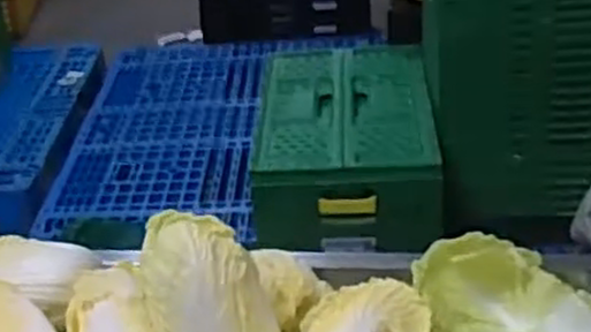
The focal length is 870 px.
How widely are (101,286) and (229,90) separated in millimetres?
2121

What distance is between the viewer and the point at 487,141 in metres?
2.064

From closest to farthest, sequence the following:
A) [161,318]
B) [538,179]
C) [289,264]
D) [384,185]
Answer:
[161,318], [289,264], [384,185], [538,179]

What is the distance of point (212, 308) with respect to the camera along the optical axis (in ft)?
2.180

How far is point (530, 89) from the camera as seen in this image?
6.478 ft

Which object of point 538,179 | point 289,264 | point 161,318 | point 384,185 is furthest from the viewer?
point 538,179

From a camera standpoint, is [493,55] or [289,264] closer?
[289,264]

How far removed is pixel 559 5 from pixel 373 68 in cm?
58.4

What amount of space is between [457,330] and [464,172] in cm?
136.2

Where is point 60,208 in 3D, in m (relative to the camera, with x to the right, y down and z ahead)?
(-0.633, 0.113, 2.302)

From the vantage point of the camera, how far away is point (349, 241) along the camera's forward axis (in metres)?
1.956

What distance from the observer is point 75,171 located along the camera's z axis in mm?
2481

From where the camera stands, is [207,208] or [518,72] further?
[207,208]

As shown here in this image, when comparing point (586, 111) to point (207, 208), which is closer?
point (586, 111)

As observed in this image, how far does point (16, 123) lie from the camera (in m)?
2.692

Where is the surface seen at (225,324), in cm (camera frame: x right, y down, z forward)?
(-5.4, 12.2, 66.9)

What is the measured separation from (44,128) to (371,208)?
124.7 centimetres

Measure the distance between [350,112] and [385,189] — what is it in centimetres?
33.8

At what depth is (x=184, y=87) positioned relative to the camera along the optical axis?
2922mm

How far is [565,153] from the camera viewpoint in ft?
6.707

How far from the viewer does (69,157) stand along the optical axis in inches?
100.79

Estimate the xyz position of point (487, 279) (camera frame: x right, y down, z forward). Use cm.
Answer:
(17.1, 10.2, 81.1)

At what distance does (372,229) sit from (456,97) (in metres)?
0.365
